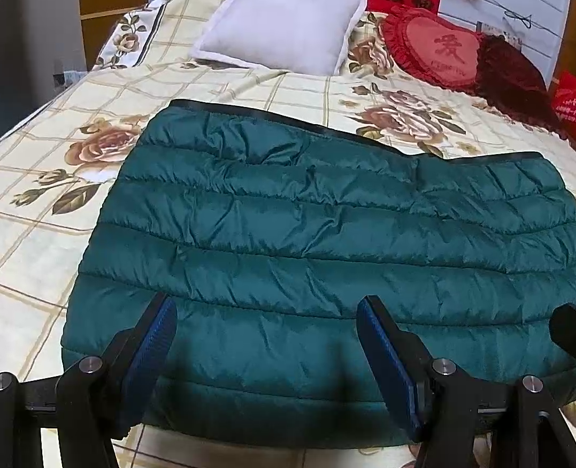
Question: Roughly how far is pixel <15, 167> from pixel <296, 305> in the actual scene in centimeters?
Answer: Roughly 49.3 centimetres in a straight line.

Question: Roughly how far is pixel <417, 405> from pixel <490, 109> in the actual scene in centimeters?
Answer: Roughly 113.2 centimetres in a straight line.

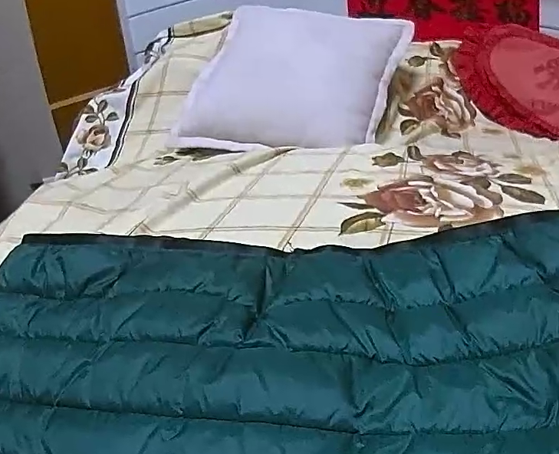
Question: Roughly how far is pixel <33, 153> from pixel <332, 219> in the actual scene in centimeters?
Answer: Roughly 143.7 centimetres in a straight line.

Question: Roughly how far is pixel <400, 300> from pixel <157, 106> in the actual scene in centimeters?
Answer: Roughly 93.5 centimetres in a straight line.

